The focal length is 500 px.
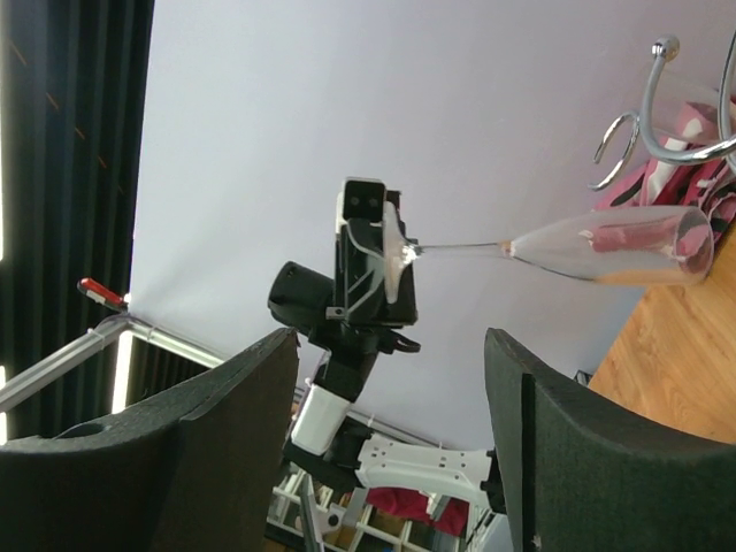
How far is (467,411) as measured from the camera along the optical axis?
39.49 inches

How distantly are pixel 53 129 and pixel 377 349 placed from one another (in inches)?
89.51

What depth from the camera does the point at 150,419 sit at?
82mm

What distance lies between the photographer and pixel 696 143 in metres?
0.622

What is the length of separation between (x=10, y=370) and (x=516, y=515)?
117.76 inches

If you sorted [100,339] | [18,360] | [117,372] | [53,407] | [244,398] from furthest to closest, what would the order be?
[117,372] > [53,407] > [18,360] > [100,339] > [244,398]

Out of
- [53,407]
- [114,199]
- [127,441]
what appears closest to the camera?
[127,441]

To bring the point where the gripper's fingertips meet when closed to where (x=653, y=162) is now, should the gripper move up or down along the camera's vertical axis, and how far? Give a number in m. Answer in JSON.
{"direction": "up", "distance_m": 0.180}

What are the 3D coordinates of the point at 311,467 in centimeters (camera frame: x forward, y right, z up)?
(68.9, -7.6, -26.3)

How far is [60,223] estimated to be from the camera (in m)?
2.459

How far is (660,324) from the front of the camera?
2.176 feet

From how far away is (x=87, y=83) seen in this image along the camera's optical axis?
2317 mm

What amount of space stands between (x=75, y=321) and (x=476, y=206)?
268.0 cm

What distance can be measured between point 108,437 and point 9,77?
2.433 m

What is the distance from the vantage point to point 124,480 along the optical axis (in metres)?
0.061

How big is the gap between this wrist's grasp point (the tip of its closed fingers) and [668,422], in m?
0.557

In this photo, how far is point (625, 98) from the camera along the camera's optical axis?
71.5cm

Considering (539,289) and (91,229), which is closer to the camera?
(539,289)

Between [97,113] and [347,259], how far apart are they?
246.1cm

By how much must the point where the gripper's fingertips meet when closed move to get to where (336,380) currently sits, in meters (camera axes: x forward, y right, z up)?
(0.425, -0.042, -0.101)

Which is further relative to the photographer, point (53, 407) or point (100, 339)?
point (53, 407)

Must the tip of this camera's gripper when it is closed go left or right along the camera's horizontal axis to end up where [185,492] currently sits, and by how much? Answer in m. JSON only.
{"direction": "left", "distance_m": 0.034}

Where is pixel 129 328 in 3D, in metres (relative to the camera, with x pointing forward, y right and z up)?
(1.106, -0.509, -0.113)

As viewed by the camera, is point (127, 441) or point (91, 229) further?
point (91, 229)

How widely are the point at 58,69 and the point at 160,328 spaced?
1642 mm

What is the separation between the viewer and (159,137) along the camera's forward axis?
3.112ft

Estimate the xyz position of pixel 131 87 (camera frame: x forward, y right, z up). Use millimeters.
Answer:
(2567, -1178, 944)
